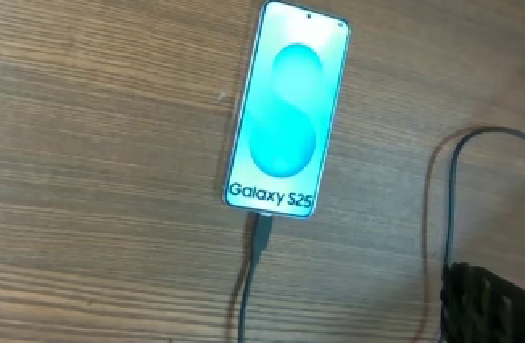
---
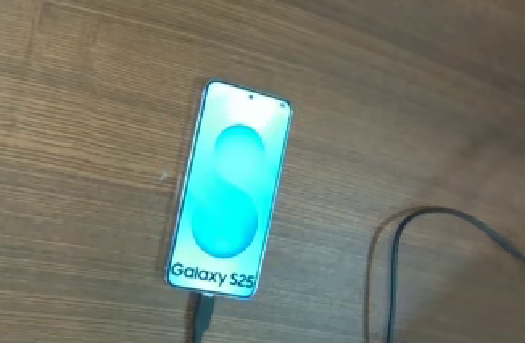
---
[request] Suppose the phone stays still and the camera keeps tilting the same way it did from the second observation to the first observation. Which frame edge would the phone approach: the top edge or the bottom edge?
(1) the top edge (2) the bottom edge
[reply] 1
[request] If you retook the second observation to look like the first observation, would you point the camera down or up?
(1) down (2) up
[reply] 1
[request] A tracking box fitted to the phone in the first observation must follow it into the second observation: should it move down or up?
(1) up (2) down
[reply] 2
